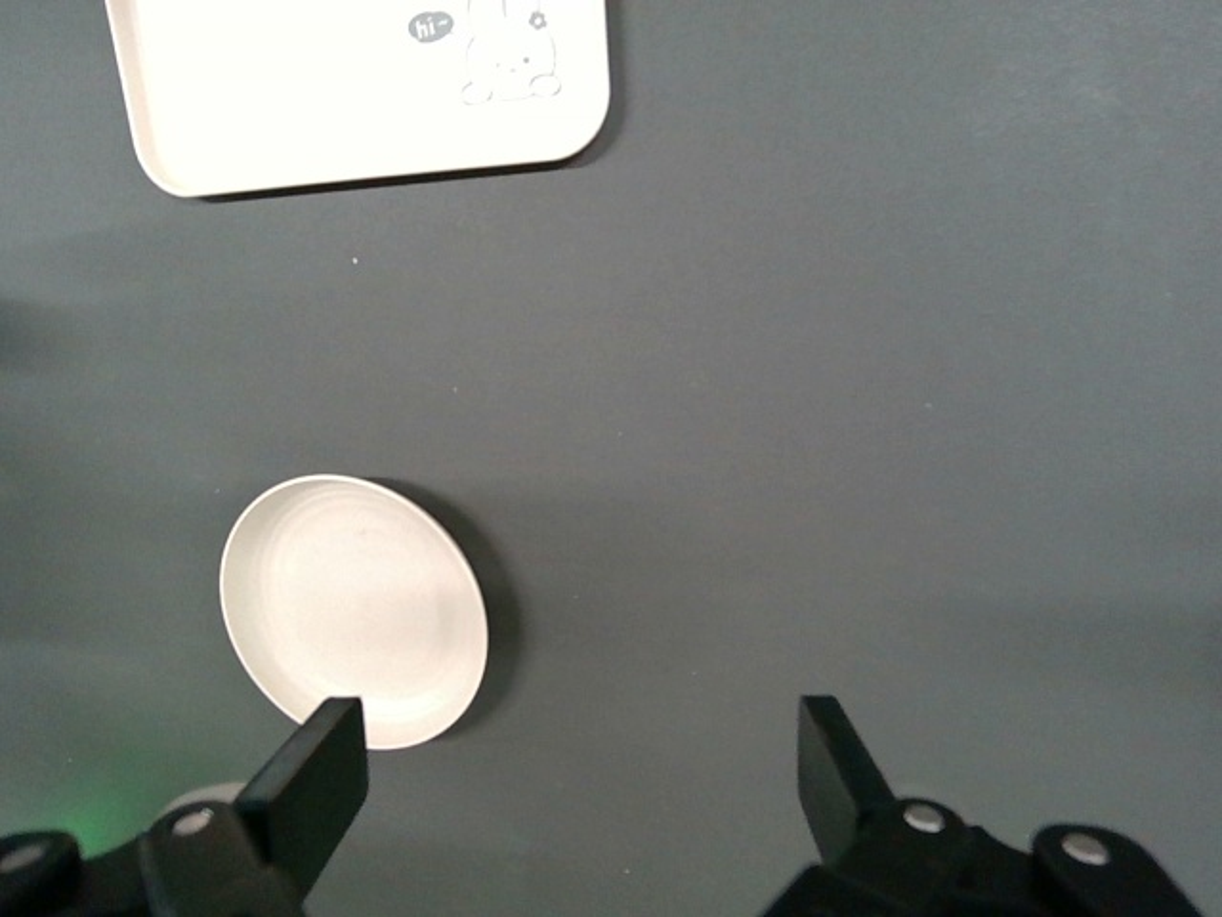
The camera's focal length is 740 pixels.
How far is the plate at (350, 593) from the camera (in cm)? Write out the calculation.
Actual size ≈ 19.4 cm
Opposite edges: (221, 561), (485, 656)
Size in pixels = sqrt((485 - 221)^2 + (656 - 561)^2) = 281 px
Depth = focal length * actual size / size in pixels = 740 * 19.4 / 281 = 51.1 cm
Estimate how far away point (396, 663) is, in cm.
51.8
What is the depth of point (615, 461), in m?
0.454
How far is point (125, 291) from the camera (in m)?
0.500
